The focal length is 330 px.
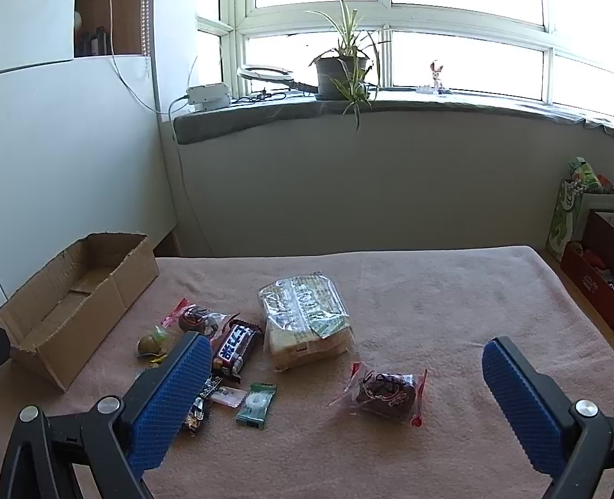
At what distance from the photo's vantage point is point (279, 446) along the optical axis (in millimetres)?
224

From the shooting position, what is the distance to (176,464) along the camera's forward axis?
0.209m

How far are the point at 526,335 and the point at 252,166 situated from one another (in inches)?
29.19

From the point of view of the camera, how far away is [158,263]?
0.494 meters

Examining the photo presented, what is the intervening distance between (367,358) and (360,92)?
0.540 m

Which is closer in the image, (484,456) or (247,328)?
(484,456)

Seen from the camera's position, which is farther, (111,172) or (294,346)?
(111,172)

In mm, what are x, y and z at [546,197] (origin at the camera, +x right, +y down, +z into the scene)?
(714, -155, 784)

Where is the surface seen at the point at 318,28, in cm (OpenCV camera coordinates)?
(2.4, -101.5, 126.7)

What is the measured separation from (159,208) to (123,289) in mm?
543

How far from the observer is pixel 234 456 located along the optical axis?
218 millimetres

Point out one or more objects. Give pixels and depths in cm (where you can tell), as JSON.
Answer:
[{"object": "potted plant", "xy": [342, 67]}, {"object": "red-wrapped cake", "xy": [385, 389], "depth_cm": 22.9}, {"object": "empty cardboard box", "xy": [76, 301]}, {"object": "green candy", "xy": [254, 405], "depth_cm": 25.8}, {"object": "pink cloth", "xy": [342, 492], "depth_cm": 18.3}, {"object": "bagged bread loaf", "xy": [304, 320], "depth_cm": 30.1}]

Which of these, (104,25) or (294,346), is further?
(104,25)

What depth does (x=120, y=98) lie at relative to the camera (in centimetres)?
64.0

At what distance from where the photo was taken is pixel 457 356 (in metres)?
0.281

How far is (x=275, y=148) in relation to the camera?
81.4 centimetres

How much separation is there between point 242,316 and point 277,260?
0.126 meters

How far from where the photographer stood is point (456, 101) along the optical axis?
0.724 meters
